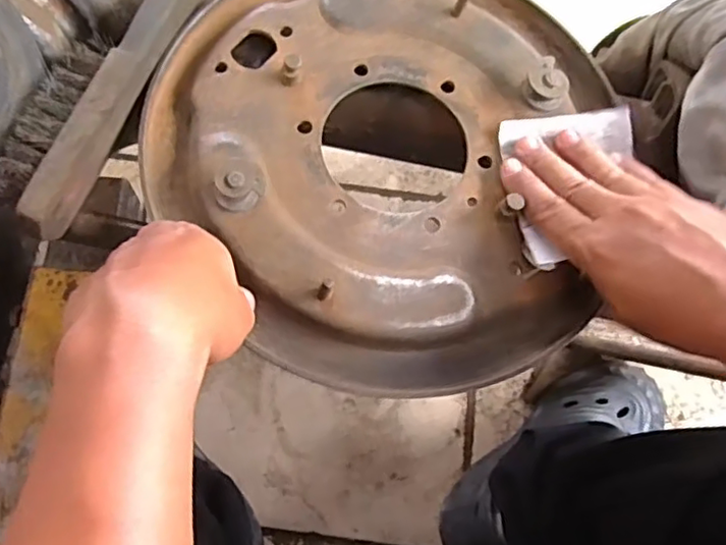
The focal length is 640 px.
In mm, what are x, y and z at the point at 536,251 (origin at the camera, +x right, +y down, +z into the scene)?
(98, -12, 380)

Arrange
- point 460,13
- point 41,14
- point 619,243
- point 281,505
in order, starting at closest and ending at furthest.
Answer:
point 619,243 < point 41,14 < point 460,13 < point 281,505

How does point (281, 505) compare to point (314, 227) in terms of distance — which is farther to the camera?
point (281, 505)

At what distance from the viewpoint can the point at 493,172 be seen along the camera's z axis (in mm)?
405

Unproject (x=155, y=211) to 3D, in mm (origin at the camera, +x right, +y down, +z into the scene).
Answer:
(-123, -36, 367)

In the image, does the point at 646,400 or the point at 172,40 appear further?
the point at 646,400

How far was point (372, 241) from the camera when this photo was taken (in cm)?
37.6

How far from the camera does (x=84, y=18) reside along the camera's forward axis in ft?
1.30

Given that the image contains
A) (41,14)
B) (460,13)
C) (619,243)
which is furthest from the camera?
(460,13)

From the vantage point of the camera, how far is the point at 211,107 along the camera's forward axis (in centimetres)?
39.1

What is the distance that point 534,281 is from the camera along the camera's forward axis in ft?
1.28

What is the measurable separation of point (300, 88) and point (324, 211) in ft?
0.28

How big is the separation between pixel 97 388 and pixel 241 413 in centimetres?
49.2

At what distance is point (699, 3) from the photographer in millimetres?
446

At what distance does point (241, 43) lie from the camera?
0.42 m

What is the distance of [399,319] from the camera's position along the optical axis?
1.189 ft

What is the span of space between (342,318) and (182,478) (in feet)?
0.50

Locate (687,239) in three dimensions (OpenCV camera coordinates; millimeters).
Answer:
(158, -16, 332)

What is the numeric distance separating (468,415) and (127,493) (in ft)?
1.84

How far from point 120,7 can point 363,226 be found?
0.702ft

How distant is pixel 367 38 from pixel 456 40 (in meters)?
0.06

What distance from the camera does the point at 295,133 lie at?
0.39m

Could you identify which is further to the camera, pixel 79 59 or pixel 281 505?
pixel 281 505
